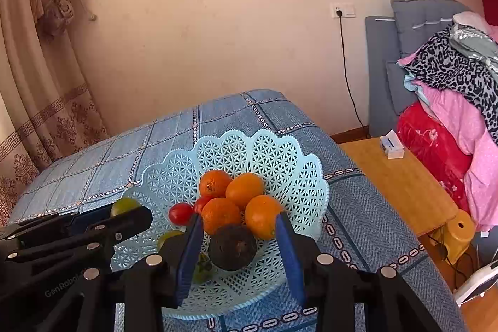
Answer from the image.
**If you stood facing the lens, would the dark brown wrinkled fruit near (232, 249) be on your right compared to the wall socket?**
Yes

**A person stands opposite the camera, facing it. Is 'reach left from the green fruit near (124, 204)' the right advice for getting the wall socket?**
Yes

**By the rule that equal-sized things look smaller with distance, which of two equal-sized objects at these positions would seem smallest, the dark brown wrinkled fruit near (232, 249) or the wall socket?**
The wall socket

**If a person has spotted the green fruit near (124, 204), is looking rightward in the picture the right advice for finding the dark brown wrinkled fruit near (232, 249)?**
Yes

